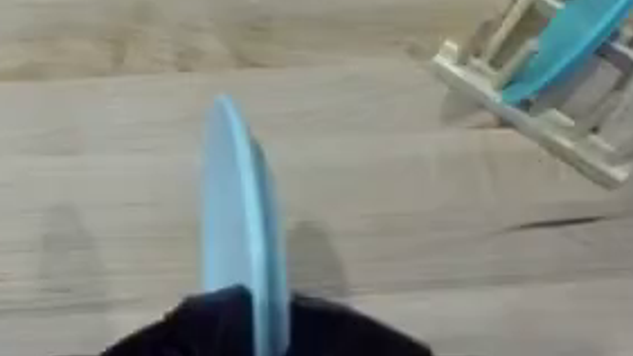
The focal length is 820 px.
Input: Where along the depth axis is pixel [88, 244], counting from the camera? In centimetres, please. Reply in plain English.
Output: Approximately 44.8 centimeters.
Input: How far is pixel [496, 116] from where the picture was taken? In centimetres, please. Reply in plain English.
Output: The depth is 49.0 centimeters.
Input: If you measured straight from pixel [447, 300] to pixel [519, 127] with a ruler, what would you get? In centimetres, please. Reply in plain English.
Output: Looks like 11.0 centimeters.
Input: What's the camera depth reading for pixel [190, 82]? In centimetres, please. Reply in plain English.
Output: About 47.9 centimeters from the camera.
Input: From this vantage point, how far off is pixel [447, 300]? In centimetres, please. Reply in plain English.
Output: I'd estimate 45.8 centimeters.
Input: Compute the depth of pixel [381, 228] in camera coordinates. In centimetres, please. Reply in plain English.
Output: It's about 46.6 centimeters away.
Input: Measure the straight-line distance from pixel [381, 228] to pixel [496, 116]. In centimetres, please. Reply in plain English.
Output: Approximately 9.6 centimeters.
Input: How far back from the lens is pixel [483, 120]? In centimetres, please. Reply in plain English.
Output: I'd estimate 48.9 centimeters.
